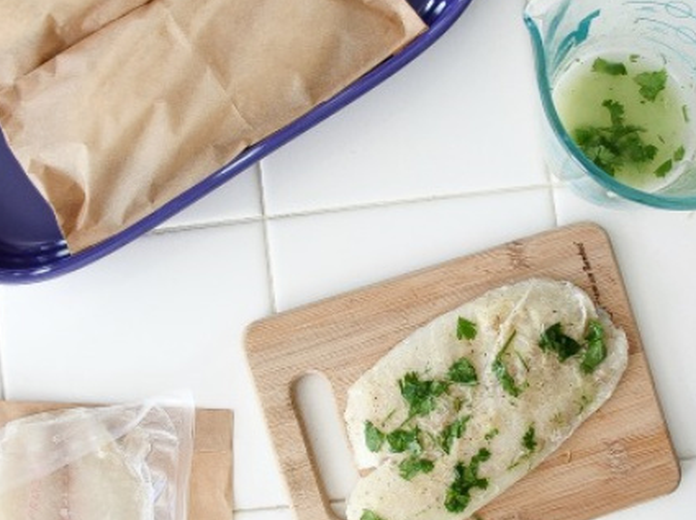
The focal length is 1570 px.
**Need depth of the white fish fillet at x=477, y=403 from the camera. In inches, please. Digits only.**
32.8

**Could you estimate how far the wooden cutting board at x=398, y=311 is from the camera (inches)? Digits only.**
33.1

